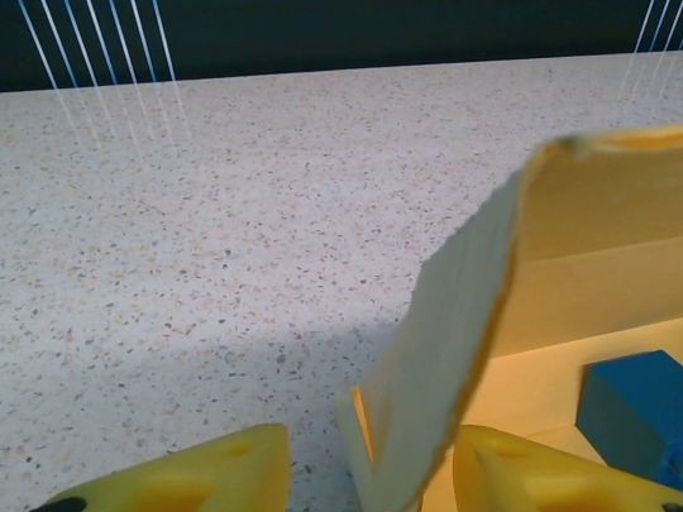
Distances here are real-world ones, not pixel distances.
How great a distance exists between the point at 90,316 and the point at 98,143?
193mm

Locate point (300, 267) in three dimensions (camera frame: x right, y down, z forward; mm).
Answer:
(-22, 6, 270)

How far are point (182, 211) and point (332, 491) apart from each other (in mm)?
202

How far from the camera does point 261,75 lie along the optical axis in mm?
486

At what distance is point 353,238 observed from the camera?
28.8cm

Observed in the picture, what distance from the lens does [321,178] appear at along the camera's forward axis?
1.114 feet

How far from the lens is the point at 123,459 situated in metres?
0.189

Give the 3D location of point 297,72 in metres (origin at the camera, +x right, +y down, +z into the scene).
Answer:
(-0.045, -0.189, 0.515)

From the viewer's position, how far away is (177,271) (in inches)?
10.69

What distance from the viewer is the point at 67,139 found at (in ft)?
1.293

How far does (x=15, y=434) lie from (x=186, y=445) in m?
0.070

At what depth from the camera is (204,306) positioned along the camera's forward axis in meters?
0.250

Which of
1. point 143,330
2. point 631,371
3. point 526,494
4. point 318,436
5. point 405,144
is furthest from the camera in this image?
point 405,144

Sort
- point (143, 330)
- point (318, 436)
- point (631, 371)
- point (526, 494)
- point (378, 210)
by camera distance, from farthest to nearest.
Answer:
point (378, 210) → point (143, 330) → point (318, 436) → point (631, 371) → point (526, 494)

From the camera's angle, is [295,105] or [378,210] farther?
[295,105]

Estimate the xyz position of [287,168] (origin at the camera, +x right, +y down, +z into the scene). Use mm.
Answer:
(-38, -61, 351)

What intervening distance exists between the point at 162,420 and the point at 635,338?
0.189 metres

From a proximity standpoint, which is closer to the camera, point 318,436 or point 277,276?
point 318,436

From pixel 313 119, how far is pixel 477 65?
200 mm

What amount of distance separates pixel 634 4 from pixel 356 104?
0.340 meters

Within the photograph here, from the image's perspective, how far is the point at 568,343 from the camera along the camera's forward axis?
17.5cm

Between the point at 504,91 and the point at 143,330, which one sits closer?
the point at 143,330

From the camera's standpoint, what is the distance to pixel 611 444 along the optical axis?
0.559ft
